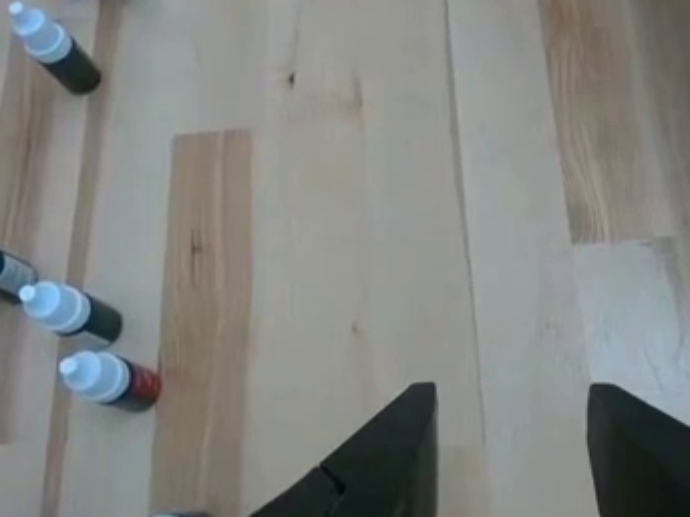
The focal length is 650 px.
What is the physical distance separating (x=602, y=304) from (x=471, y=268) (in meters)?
0.057

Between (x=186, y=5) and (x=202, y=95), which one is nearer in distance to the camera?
(x=202, y=95)

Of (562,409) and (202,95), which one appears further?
(202,95)

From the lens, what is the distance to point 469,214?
0.927 feet

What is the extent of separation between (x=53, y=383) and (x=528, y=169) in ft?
0.730

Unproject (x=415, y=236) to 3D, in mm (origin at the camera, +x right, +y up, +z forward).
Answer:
(31, 9, 284)

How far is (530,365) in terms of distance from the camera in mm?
254

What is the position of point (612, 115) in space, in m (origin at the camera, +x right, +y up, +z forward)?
(0.122, 0.066, 0.286)

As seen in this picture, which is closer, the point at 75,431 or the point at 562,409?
the point at 562,409

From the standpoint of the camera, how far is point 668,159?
27.3 centimetres

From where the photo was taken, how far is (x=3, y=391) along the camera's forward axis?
29.6 cm

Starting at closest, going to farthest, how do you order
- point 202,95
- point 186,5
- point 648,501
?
1. point 648,501
2. point 202,95
3. point 186,5

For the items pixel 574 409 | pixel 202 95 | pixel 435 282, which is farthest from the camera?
pixel 202 95

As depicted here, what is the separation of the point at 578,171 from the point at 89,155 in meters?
0.227

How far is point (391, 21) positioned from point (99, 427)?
0.746ft

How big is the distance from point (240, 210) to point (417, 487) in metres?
0.240

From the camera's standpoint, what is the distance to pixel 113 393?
254 millimetres

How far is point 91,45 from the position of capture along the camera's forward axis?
35.5 centimetres

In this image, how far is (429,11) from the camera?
0.325 m

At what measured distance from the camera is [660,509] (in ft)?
0.230

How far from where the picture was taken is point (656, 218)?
10.44 inches

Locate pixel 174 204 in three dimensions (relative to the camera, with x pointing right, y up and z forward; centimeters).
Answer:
(-7.5, 2.4, 31.3)

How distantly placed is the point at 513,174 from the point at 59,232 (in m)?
0.207
